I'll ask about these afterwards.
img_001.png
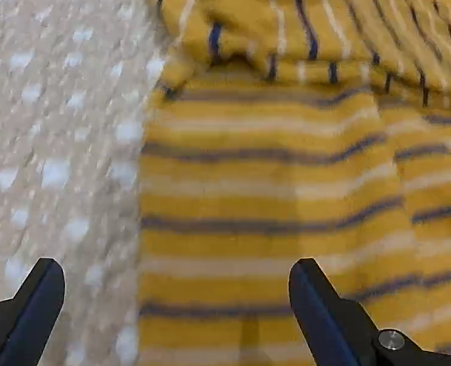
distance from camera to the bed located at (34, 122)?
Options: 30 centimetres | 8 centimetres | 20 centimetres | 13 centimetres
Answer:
20 centimetres
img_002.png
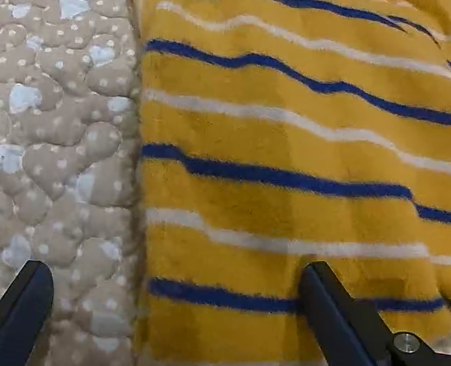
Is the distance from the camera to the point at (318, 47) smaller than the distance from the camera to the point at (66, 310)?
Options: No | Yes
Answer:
No
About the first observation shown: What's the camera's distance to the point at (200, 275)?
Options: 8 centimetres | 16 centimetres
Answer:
16 centimetres
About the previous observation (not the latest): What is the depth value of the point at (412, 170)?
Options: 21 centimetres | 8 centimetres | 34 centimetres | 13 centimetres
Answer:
21 centimetres
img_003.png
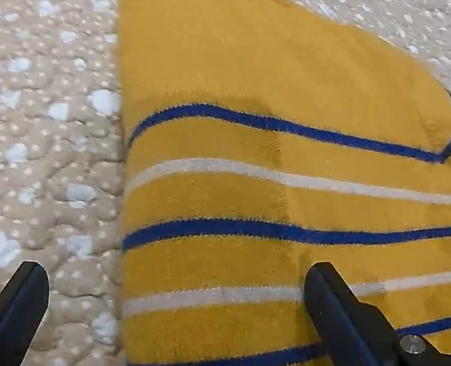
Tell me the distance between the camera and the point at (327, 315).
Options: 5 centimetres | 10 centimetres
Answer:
10 centimetres
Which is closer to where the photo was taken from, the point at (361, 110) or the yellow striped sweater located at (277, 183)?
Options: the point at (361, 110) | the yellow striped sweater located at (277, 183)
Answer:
the yellow striped sweater located at (277, 183)
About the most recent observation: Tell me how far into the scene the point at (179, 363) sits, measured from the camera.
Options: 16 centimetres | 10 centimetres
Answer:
10 centimetres
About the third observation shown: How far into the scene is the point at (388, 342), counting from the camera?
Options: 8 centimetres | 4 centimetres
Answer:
8 centimetres
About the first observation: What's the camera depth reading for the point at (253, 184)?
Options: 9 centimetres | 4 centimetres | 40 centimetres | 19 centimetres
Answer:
19 centimetres
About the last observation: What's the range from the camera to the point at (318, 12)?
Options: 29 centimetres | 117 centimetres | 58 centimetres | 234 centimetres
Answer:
29 centimetres
